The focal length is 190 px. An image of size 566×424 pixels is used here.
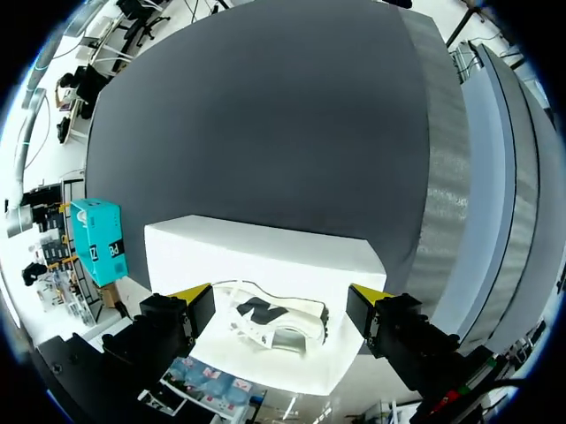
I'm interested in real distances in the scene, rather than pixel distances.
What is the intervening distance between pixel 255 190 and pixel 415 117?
1.148ft

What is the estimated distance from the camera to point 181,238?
24.3 cm

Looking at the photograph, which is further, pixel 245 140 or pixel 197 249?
pixel 245 140

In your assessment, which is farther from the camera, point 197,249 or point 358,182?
point 358,182

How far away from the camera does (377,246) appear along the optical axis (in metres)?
0.31

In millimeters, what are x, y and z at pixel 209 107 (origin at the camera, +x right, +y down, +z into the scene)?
(-165, -251, 352)

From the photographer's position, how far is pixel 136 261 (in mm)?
513

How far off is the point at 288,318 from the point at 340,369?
13.8cm

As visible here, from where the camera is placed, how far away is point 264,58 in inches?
11.90

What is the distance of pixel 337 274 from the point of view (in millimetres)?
194

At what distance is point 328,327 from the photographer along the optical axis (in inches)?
12.19

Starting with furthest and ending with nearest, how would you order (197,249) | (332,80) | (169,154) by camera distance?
1. (169,154)
2. (332,80)
3. (197,249)

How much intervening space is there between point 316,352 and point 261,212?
0.929 ft

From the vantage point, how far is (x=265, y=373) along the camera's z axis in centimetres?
27.2

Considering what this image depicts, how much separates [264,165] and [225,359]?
0.41m

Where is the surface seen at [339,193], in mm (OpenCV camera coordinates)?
(101, -41, 314)

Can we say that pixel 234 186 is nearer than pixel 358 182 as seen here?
No

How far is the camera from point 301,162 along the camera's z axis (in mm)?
323

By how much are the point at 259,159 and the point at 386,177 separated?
0.24 m

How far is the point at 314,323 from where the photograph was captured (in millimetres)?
300

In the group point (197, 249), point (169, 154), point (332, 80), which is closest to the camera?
point (197, 249)

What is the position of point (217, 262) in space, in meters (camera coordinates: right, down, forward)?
(-0.084, 0.061, 0.233)

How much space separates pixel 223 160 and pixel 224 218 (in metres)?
0.12
